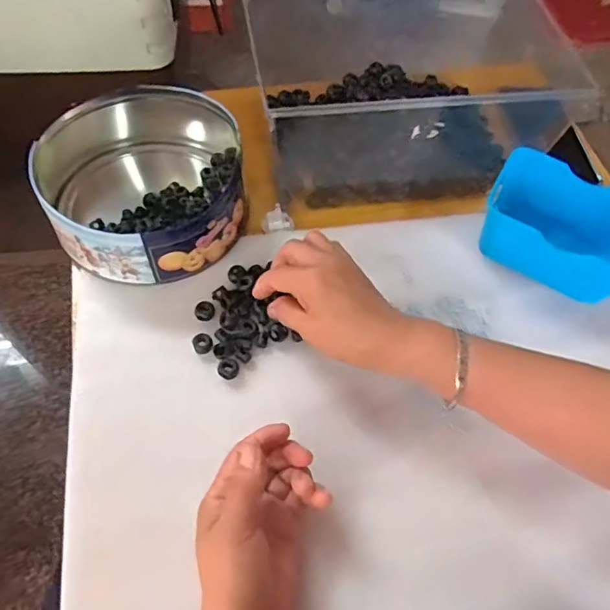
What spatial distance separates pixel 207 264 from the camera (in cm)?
48.6

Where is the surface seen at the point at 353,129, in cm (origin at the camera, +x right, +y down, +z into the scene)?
(5.2, -18.8, 55.7)

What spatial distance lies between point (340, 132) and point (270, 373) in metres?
0.28

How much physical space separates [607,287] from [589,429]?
0.599 feet

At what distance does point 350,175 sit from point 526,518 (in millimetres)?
355

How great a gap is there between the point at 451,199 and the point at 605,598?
364 mm

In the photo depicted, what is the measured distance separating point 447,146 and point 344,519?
0.39 m

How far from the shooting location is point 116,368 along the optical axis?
1.407 ft

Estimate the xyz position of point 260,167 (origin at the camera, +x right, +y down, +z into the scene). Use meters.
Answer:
(-0.045, -0.141, 0.531)

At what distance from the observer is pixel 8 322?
103.4 centimetres

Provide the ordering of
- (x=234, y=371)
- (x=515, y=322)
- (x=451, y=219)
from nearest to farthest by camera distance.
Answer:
1. (x=234, y=371)
2. (x=515, y=322)
3. (x=451, y=219)

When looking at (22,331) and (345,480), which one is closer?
(345,480)

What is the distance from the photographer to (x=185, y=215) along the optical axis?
1.651ft

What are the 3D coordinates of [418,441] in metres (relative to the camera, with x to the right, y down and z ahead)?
(0.092, 0.111, 0.420)

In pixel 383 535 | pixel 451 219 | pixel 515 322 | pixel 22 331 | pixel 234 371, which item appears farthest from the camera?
pixel 22 331

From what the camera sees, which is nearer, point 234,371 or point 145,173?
point 234,371

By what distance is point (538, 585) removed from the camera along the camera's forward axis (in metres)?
0.38

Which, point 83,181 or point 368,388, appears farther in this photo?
point 83,181

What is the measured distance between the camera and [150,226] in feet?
1.62

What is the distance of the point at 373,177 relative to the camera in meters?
0.54

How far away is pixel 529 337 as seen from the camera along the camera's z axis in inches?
18.71

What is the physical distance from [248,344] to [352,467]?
13.3 centimetres

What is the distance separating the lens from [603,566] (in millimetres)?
366
